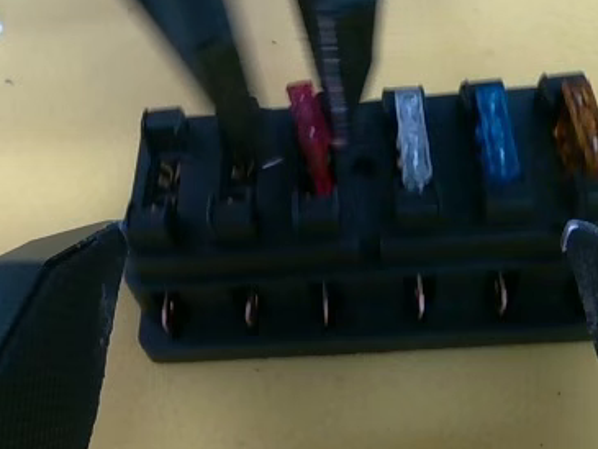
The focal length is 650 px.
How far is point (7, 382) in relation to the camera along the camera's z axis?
0.063 metres

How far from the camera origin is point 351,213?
0.115 meters

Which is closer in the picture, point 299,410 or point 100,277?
point 100,277

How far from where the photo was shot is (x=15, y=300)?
6.7 cm

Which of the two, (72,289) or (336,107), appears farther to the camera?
(336,107)

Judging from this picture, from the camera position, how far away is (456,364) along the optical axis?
12.4 centimetres

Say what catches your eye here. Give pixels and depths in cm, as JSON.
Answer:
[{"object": "fuse box", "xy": [376, 231], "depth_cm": 11.4}]

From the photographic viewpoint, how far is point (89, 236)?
8.4cm

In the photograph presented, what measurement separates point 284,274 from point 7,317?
5.9cm

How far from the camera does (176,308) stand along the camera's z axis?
0.403 feet

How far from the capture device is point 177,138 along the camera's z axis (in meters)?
0.121

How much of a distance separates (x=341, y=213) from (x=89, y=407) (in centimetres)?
5.3

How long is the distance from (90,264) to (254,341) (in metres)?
0.048

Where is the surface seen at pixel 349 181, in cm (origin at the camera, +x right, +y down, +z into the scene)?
(0.9, -0.8, 11.7)

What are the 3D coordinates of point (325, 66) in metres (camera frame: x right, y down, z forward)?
(0.004, -0.025, 0.101)

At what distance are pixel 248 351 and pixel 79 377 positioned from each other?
0.159 ft

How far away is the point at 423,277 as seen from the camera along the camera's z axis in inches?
4.67
